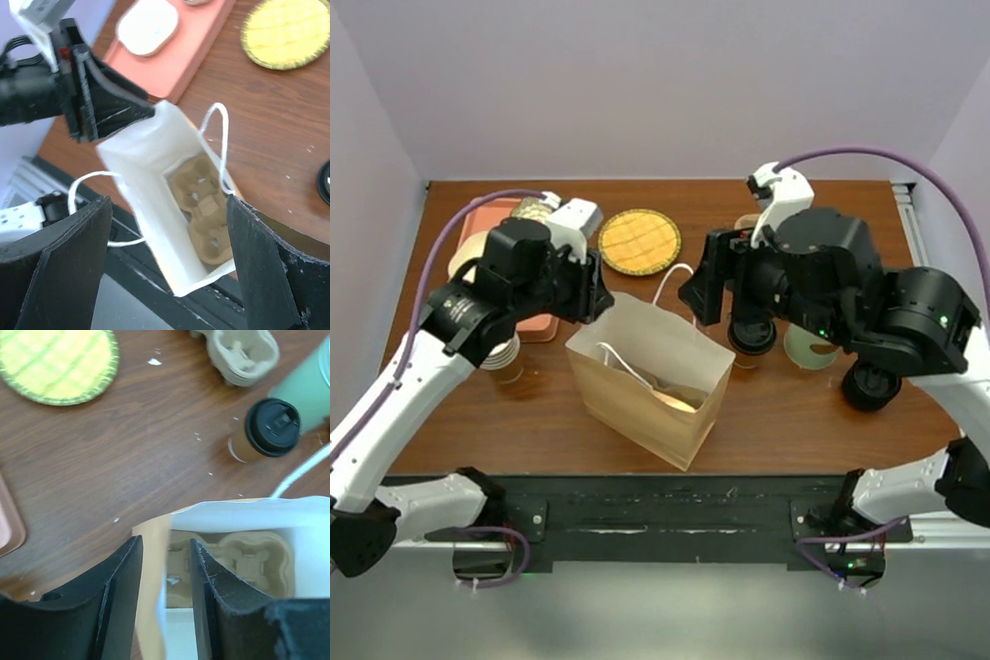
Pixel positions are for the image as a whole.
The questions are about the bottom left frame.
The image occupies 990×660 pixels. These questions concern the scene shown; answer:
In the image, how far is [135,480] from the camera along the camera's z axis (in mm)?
430

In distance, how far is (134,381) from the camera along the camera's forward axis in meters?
0.46

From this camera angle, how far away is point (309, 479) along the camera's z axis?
0.49m

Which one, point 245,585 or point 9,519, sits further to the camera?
point 9,519

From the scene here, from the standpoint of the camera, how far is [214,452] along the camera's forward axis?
464 millimetres

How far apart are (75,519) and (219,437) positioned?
0.27 metres

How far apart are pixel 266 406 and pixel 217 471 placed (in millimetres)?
131

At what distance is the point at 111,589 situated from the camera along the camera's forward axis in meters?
0.08

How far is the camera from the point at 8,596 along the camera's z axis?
14.70 inches

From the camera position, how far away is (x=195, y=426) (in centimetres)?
46.4

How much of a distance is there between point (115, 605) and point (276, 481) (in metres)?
0.46

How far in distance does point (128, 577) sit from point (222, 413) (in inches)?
16.96

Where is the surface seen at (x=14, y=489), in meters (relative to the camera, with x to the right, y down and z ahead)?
(-0.216, -0.008, 0.396)

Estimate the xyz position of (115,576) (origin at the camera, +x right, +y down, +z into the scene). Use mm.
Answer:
(-16, 27, 89)

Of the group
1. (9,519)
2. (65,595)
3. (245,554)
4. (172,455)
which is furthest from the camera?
(172,455)

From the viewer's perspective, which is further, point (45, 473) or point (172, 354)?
point (172, 354)

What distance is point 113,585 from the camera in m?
0.08
